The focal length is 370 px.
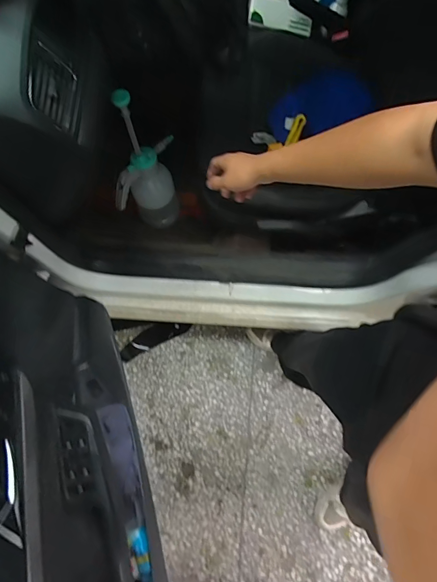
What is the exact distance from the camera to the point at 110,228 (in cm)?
113.0

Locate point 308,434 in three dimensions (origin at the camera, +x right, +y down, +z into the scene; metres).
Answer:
(0.313, 0.496, 1.292)

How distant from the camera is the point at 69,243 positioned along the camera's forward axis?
0.95 meters

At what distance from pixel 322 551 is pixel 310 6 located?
1608 mm

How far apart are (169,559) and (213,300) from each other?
2.827 feet

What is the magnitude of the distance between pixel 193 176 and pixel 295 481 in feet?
3.44

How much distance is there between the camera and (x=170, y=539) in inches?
47.74

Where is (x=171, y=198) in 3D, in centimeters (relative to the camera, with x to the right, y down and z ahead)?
(-14.2, -28.2, 113.6)

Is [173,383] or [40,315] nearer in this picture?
[40,315]

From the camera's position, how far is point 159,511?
123.3 centimetres

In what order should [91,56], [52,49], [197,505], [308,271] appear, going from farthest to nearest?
[197,505]
[308,271]
[91,56]
[52,49]

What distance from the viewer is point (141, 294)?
109.0 centimetres

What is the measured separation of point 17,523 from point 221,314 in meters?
0.76

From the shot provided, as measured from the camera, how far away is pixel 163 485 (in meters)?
1.25

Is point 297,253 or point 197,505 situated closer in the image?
point 297,253

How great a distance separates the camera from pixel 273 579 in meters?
1.19

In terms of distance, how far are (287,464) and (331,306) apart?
0.59 meters

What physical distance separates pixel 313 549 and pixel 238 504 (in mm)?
272

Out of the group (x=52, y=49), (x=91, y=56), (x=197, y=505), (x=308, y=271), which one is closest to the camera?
(x=52, y=49)

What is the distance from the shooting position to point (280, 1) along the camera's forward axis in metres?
1.01

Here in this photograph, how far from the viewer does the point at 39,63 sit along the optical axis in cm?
58.2

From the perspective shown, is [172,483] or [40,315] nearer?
[40,315]

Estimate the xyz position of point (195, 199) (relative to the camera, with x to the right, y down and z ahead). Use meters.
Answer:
(-0.072, -0.289, 1.185)
